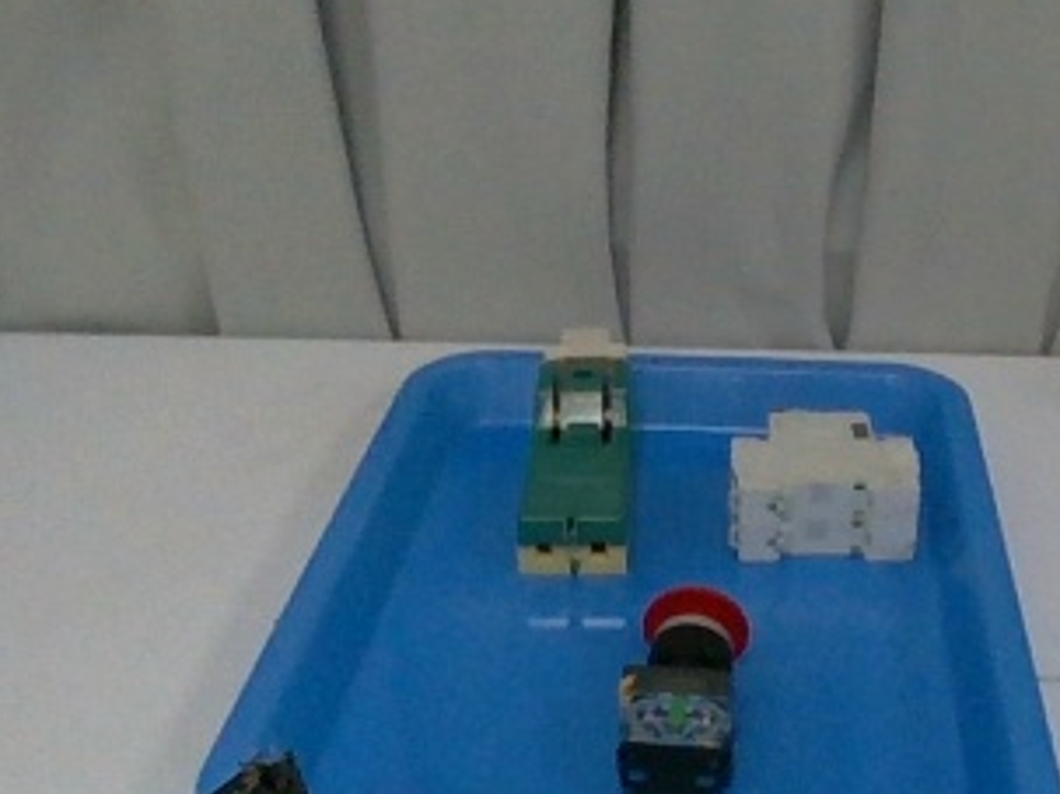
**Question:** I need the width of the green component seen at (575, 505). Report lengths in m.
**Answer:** 0.042

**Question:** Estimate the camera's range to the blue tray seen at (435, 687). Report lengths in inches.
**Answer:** 20.4

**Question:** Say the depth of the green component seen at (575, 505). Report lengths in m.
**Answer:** 0.573

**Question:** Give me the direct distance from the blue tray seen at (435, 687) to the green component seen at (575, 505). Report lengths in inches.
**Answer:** 3.9

